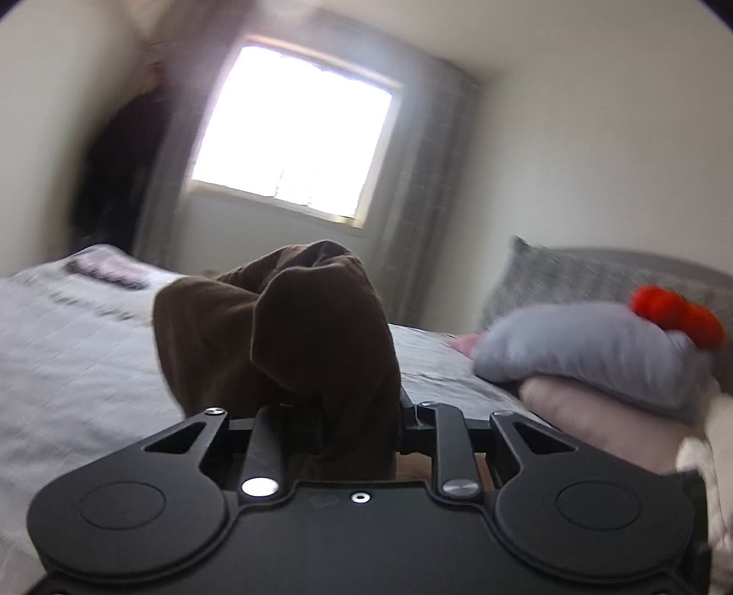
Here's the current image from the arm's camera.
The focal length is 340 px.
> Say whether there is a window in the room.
Yes, there is.
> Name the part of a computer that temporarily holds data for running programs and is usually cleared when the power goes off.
RAM
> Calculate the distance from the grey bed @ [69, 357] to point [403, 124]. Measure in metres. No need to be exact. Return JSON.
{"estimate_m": 2.6}
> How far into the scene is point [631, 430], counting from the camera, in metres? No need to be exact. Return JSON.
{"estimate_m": 0.5}
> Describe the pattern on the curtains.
Faint lines, like a loose plaid
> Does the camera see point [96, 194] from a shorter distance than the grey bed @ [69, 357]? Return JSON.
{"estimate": false}
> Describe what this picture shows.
A dark gripper is in front of a bunched brown cloth on a bed with pale bedding, with stacked pillows to the right and a bright curtained window behind.
